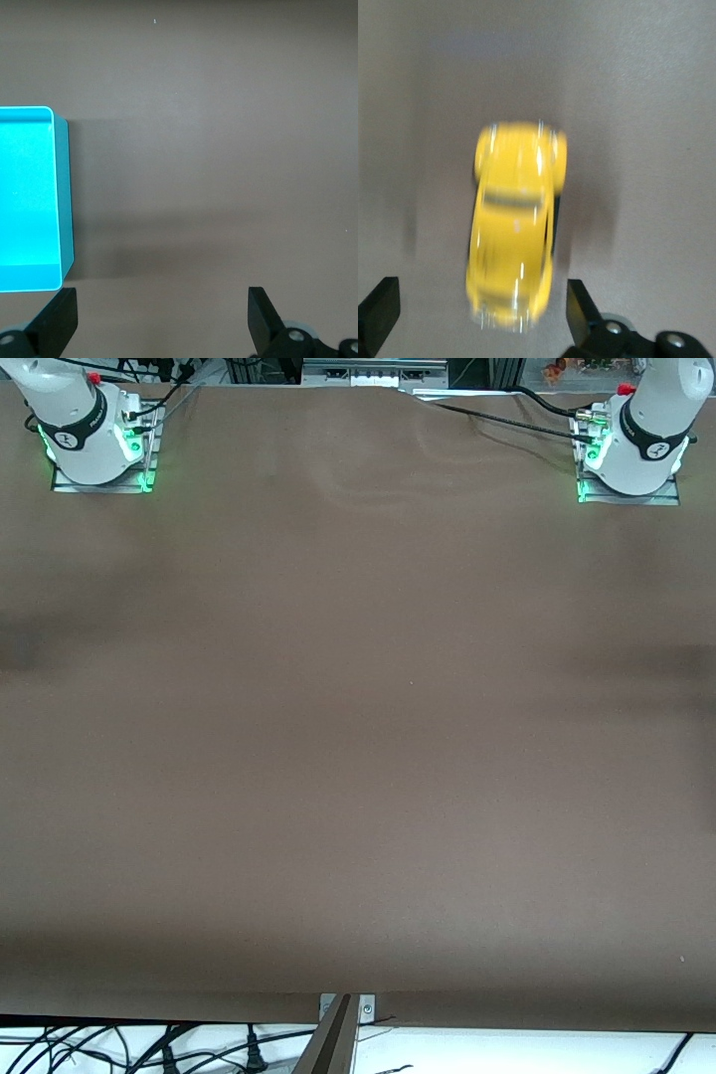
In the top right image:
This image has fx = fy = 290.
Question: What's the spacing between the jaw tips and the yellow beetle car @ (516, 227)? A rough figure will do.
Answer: I'd put it at 5 cm.

